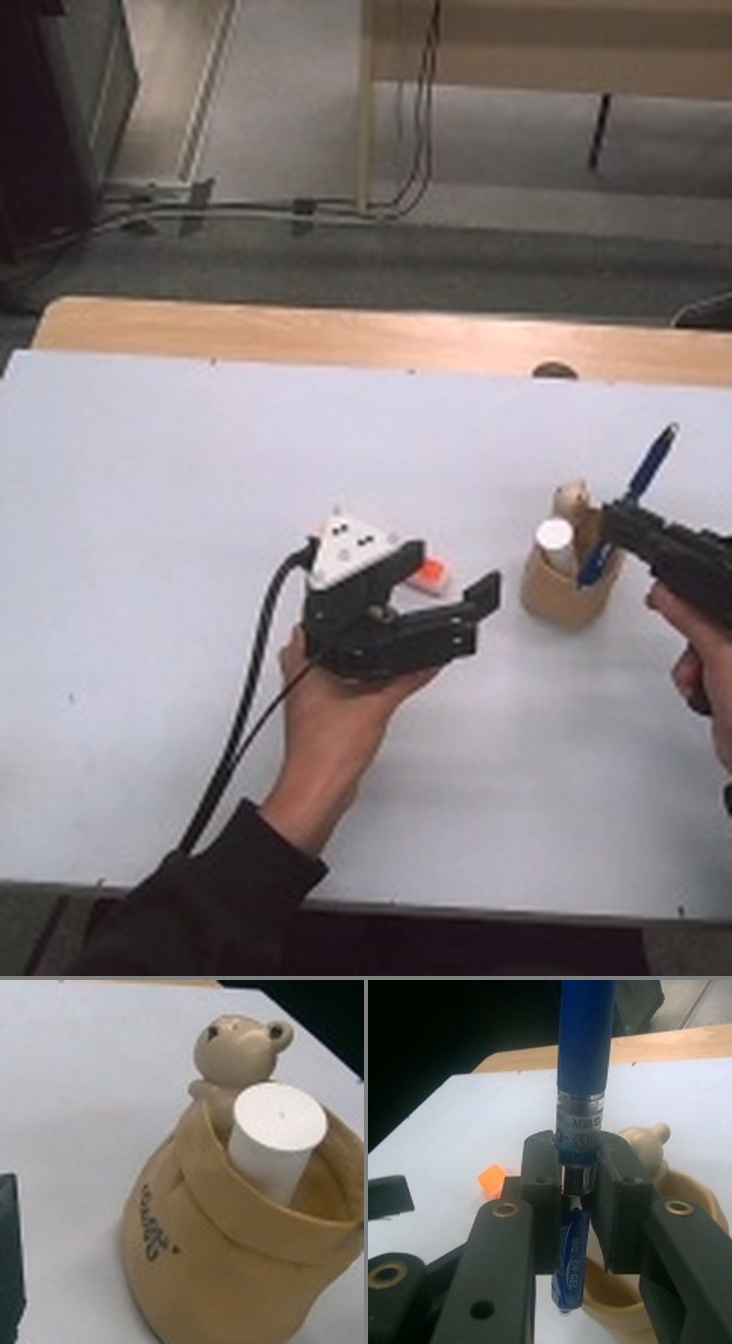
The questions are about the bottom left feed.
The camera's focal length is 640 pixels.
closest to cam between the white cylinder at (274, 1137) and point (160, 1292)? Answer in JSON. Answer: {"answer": "white cylinder at (274, 1137)"}
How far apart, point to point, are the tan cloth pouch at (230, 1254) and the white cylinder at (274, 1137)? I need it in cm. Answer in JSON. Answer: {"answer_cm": 4.1}
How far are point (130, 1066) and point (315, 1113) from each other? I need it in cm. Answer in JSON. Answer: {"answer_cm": 20.4}
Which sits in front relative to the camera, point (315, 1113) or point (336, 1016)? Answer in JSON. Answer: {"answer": "point (315, 1113)"}
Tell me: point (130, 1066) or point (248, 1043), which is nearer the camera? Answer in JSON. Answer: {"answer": "point (248, 1043)"}
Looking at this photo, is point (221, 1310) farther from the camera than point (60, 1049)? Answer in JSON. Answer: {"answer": false}
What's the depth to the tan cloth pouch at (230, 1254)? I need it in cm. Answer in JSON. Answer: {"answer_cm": 19.6}
